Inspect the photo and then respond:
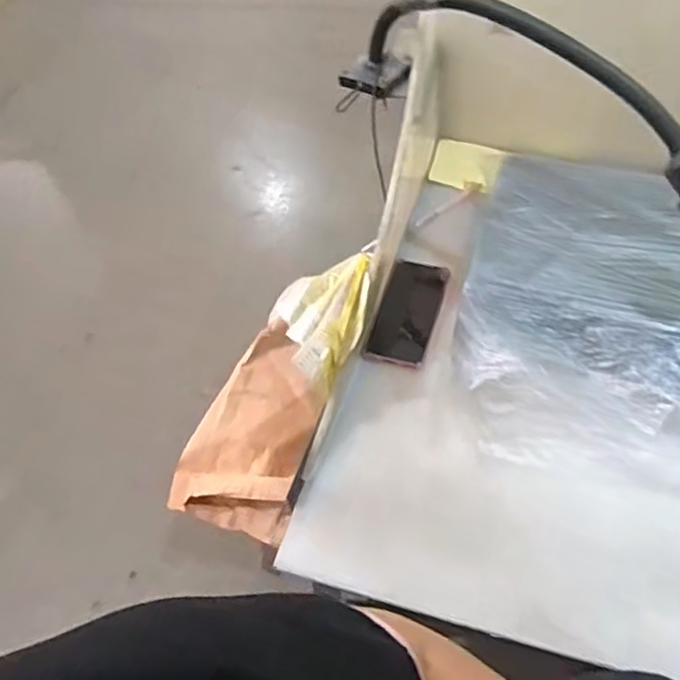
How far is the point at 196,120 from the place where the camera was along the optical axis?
1940 millimetres

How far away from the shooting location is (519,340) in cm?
65.1

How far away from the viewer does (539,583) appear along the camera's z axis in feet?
2.037

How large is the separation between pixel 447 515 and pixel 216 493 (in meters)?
0.358

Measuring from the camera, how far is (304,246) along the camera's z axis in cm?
160.9

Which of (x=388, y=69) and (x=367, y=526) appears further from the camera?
(x=388, y=69)

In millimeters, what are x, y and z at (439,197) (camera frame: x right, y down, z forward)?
(153, -219, 910)

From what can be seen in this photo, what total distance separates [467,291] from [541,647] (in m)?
0.345

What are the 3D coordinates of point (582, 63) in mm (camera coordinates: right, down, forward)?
(247, -281, 583)

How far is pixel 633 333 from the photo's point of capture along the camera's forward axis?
639 millimetres

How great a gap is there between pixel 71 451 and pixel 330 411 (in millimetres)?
758

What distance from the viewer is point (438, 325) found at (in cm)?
76.5

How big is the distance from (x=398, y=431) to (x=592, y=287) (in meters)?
0.268

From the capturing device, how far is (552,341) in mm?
653

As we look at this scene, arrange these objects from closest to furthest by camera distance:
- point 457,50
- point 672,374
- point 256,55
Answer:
point 672,374, point 457,50, point 256,55

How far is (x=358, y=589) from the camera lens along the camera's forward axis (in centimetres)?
63.1

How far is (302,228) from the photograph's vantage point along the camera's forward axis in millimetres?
1592

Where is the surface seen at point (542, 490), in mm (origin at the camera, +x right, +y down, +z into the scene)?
(211, 151, 650)

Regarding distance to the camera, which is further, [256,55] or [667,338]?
[256,55]

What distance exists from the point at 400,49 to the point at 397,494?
0.556 m

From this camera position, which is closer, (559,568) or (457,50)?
(559,568)

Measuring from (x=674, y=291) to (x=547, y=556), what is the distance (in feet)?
1.013

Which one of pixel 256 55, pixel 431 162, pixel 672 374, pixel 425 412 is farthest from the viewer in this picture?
pixel 256 55
